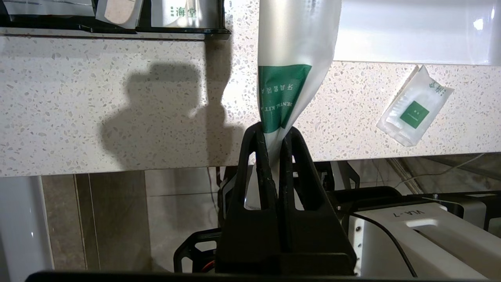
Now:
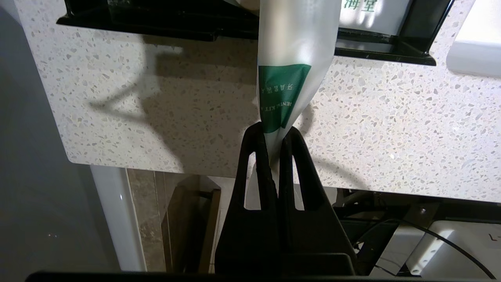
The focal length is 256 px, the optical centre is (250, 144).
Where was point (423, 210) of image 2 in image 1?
[339, 208]
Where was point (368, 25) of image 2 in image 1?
[196, 25]
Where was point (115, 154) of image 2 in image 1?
[17, 161]
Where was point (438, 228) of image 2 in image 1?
[353, 219]
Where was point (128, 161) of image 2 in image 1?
[30, 167]
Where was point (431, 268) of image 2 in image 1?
[366, 265]
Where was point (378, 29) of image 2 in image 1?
[204, 28]
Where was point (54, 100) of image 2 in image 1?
out of view
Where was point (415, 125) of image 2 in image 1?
hidden
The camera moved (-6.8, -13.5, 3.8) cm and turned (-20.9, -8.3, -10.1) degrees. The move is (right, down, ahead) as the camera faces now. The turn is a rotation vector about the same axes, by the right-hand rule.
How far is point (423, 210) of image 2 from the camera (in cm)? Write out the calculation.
In image 1: (339, 208)
Lens distortion: small
With the camera's turn undone = (339, 208) rotated by (20.9, 8.3, 10.1) degrees = (374, 133)
Parallax in y = 133 - 210 = -77 px
Pixels from centre = 133 - 144 = -11 px
Depth = (focal length * move down - pixels from centre * move ahead) / parallax = (256 * (-13.5) - (-11) * 3.8) / (-77) = (-3456 - (-41.8)) / (-77) = -3414.2 / (-77) = 44.3 cm
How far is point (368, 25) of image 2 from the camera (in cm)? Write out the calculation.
In image 1: (196, 25)
Lens distortion: small
With the camera's turn undone = (196, 25) rotated by (20.9, 8.3, 10.1) degrees = (261, -123)
Parallax in y = -123 - 25 = -148 px
Pixels from centre = -123 - 144 = -267 px
Depth = (focal length * move down - pixels from centre * move ahead) / parallax = (256 * (-13.5) - (-267) * 3.8) / (-148) = (-3456 - (-1014.6)) / (-148) = -2441.4 / (-148) = 16.5 cm
